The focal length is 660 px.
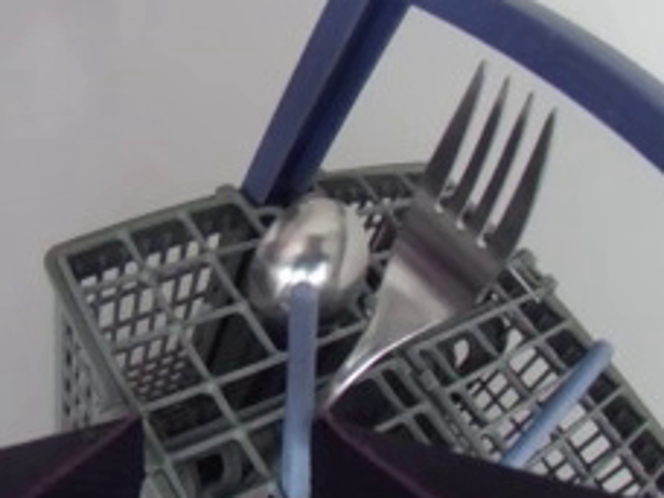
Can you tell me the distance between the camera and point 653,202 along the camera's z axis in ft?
1.898

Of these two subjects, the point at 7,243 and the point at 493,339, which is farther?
the point at 7,243

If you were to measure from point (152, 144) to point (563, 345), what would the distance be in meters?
0.276

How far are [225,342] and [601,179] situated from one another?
19.40 inches

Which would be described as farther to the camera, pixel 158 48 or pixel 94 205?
pixel 158 48

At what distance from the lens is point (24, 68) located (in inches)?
15.86

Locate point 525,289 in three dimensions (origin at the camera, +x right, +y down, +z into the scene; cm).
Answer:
(6.5, 1.3, 21.3)

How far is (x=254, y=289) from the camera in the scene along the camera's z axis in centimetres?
16.6

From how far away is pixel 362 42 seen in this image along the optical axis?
15.5 cm

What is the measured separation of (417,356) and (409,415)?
1.7cm

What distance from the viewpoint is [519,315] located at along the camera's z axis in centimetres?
20.5

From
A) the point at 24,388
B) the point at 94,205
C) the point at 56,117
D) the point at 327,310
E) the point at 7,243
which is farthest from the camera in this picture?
the point at 56,117

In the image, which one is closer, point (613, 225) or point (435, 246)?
point (435, 246)

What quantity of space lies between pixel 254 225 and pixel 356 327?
0.041 metres

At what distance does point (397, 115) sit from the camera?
510mm

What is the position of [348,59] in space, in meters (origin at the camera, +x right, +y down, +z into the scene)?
(0.005, -0.046, 0.158)

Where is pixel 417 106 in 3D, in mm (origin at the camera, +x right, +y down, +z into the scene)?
(72, -116, 533)

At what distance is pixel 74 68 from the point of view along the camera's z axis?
419mm

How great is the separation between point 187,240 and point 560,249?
0.347 m

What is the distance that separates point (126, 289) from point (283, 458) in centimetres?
5.9

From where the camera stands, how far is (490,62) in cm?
65.6

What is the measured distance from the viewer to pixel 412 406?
0.553 feet

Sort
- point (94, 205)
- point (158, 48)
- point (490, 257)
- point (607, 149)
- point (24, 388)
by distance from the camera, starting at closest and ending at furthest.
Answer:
point (490, 257), point (24, 388), point (94, 205), point (158, 48), point (607, 149)
